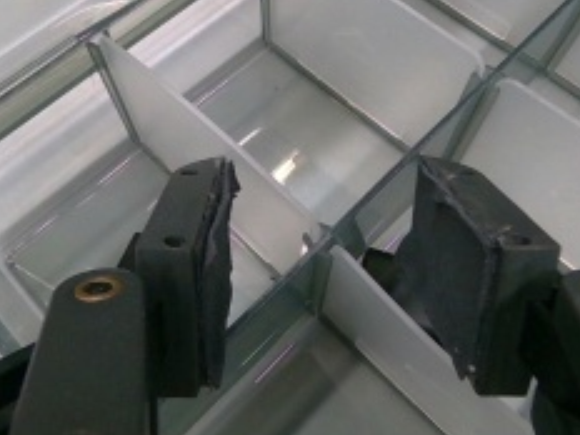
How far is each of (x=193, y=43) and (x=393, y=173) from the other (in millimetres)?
92

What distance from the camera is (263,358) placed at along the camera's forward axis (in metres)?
0.122

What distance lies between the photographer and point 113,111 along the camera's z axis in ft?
0.488

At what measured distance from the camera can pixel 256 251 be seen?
131 mm

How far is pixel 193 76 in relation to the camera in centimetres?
15.4

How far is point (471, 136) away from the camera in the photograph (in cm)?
12.0

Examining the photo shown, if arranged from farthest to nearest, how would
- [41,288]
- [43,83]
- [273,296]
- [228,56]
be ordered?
1. [228,56]
2. [41,288]
3. [43,83]
4. [273,296]

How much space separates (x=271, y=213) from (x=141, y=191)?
52 millimetres

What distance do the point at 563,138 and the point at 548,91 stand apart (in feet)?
0.198

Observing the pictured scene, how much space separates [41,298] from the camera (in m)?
0.128

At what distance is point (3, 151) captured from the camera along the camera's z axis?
14.2cm

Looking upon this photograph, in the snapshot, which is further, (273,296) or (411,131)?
(411,131)

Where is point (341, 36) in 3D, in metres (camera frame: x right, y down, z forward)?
(0.012, -0.044, 0.131)

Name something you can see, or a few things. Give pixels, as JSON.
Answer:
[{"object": "white divider", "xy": [381, 336]}]

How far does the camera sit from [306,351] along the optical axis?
4.84 inches

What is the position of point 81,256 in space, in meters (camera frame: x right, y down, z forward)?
(-0.051, 0.009, 0.132)

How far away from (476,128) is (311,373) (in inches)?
2.55

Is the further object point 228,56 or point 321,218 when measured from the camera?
point 228,56
